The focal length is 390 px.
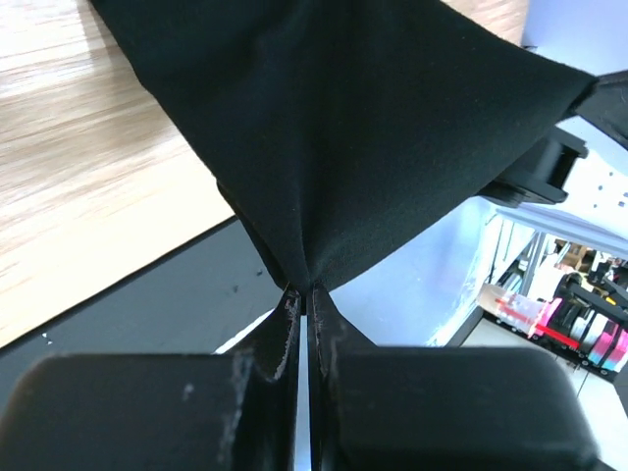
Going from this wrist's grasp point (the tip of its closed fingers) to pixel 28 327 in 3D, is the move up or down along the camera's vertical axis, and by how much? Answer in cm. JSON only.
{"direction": "down", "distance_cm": 3.3}

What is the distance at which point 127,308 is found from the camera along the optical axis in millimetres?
255

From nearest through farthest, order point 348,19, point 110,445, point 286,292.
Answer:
point 110,445 < point 286,292 < point 348,19

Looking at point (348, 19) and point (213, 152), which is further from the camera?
point (348, 19)

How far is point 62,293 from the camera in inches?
8.79

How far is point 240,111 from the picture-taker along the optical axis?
0.571 feet

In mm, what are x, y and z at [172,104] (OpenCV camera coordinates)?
(-68, -63, 181)

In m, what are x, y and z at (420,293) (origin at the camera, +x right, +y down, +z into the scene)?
(0.176, 0.094, 0.643)

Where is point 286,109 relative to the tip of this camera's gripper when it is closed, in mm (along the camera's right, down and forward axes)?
(-10, -78, 30)

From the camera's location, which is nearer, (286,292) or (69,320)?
(286,292)

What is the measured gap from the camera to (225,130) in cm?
16.8

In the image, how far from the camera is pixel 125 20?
18.6 cm

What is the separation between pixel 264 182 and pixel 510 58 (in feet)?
0.415

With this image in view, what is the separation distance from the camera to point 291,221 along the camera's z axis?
145 millimetres

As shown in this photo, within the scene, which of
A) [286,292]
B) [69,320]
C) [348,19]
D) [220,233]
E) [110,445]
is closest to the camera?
[110,445]

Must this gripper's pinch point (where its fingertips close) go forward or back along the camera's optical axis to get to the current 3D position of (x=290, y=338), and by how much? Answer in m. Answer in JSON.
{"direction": "back", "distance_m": 0.060}

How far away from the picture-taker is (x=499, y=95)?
0.556ft

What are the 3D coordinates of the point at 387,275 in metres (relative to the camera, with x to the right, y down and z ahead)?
(0.098, 0.051, 0.523)

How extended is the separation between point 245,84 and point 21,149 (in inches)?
4.45

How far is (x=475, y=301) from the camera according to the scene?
0.934 meters

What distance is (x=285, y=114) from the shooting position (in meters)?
0.177

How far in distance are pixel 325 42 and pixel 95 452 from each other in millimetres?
212

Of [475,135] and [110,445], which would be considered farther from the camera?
[475,135]

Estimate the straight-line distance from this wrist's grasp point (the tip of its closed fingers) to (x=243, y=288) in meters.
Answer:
0.191

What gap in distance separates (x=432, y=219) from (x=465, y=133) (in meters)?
0.040

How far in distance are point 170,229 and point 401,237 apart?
16.3 cm

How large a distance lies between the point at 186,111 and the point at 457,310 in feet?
2.655
